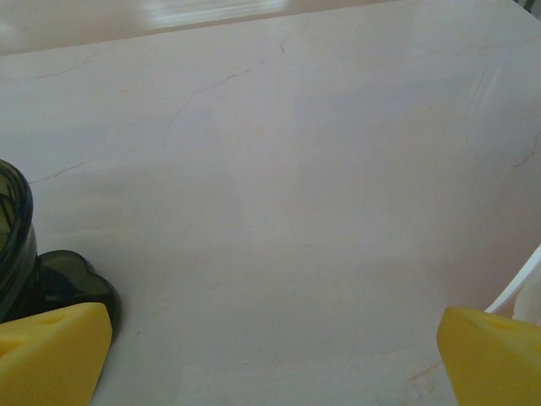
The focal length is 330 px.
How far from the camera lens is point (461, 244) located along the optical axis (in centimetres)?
17.5

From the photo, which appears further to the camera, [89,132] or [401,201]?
[89,132]

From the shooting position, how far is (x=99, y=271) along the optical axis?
0.191m

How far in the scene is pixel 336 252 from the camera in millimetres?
181

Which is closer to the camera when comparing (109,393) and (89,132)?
(109,393)

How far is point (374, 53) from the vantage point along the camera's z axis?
11.99 inches

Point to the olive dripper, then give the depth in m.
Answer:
(16, 254), 0.103 m

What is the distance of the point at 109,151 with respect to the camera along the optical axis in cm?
25.9

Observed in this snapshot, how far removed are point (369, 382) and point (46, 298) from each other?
157 millimetres

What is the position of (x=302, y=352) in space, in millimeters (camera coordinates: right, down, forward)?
(15, 68, 151)

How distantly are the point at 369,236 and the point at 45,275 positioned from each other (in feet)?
0.572

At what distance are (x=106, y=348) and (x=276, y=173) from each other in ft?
0.498

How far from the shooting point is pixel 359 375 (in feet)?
0.467

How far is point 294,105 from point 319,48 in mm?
93

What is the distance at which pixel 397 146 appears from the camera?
22.6 centimetres

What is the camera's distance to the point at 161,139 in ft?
0.856

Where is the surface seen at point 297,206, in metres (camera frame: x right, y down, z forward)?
(0.017, 0.002, 0.204)
